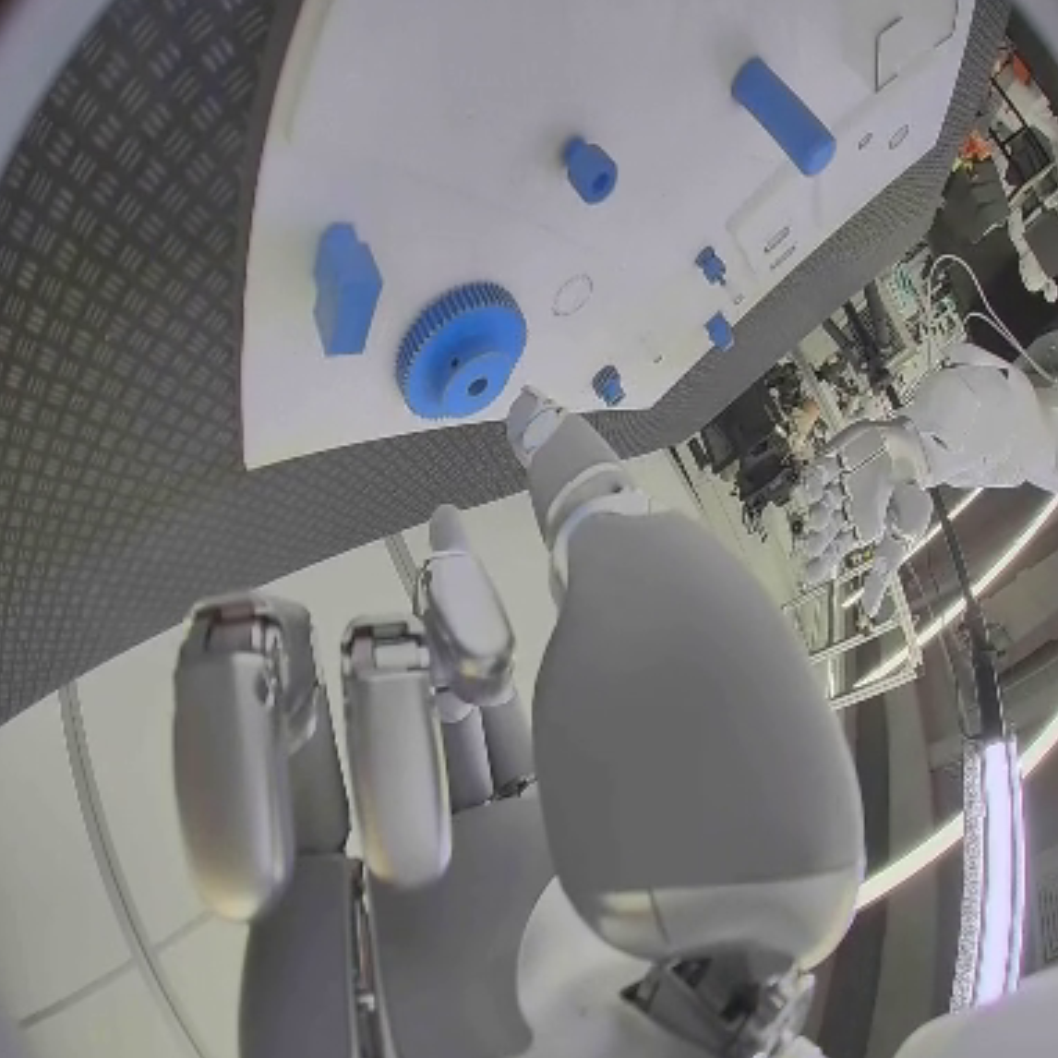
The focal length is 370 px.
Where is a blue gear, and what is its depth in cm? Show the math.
Position in the image: (458, 358)
Opposite edges: (461, 286), (461, 416)
Apparent size = 416 − 286 = 130 px
Real size ≈ 5.0 cm
Depth = focal length × real size / apparent size = 370 × 5.0 / 130 = 14.2 cm
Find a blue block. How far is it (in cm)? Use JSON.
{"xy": [347, 275], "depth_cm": 7.7}
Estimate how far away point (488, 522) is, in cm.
107.1
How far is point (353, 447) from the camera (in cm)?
17.8
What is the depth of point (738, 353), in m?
0.436
